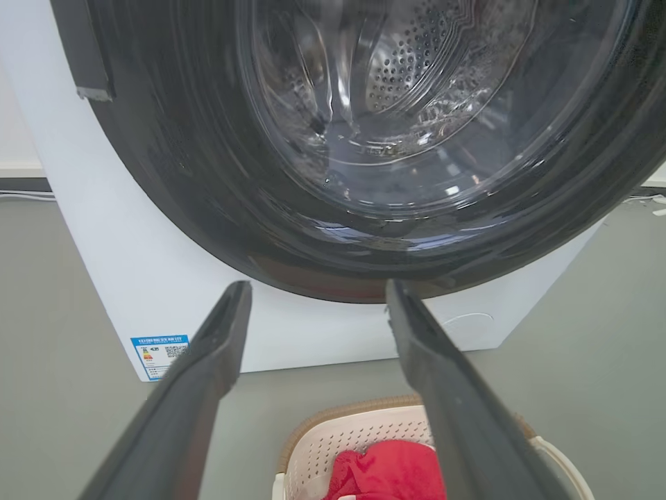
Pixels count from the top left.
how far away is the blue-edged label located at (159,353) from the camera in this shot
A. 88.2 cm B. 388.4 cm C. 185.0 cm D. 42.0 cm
D
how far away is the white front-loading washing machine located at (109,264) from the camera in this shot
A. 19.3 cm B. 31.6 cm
B
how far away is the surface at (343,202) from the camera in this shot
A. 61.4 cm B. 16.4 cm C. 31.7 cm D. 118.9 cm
C
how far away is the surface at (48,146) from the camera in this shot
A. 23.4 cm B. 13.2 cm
A
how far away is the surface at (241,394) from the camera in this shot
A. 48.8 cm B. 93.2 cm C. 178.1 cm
A
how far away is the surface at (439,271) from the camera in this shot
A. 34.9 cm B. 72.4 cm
A
